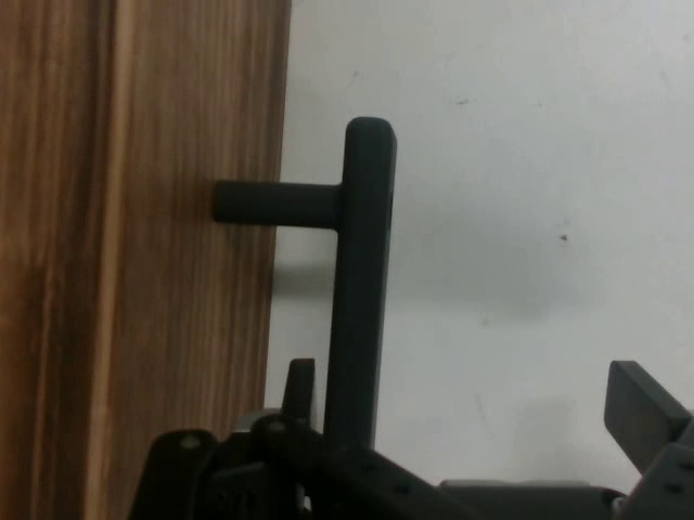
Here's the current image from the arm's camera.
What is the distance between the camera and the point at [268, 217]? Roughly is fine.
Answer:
Approximately 21 cm.
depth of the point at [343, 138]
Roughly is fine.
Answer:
It's roughly 28 cm from the lens.
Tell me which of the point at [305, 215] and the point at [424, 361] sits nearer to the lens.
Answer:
It's the point at [305, 215].
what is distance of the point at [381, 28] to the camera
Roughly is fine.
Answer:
Approximately 27 cm.
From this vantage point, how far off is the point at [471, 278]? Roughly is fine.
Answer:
The camera is 27 cm from the point at [471, 278].
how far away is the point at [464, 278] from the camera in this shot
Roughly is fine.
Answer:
27 cm.
